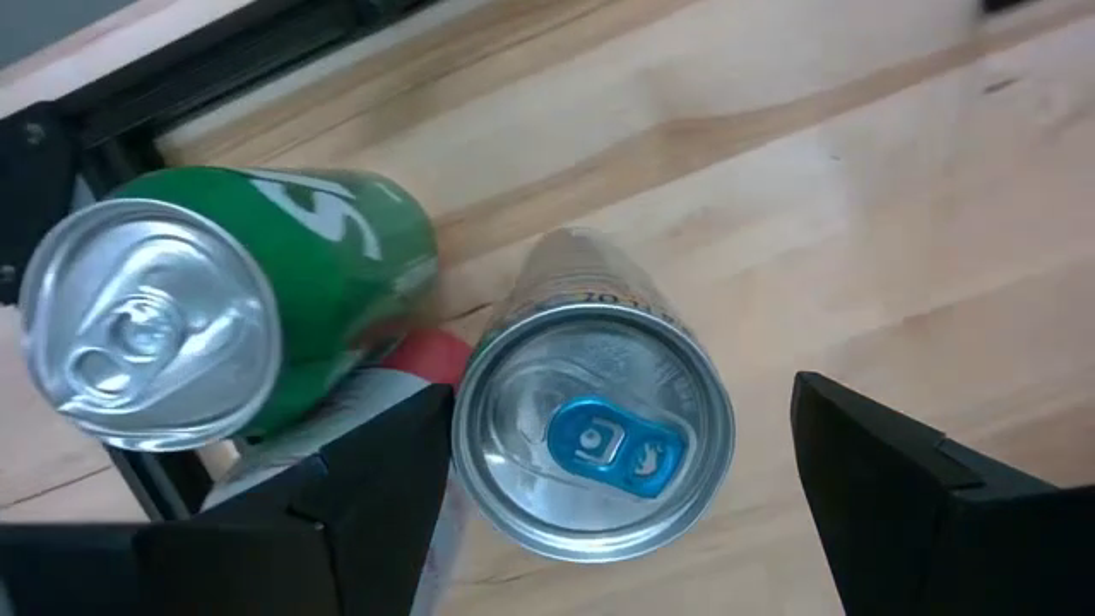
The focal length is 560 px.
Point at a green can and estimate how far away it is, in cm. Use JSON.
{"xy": [189, 308], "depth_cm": 11.0}
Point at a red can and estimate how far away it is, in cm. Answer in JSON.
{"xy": [428, 356], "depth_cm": 19.4}
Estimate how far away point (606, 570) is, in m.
0.261
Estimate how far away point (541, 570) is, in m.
0.263
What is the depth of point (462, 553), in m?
0.262
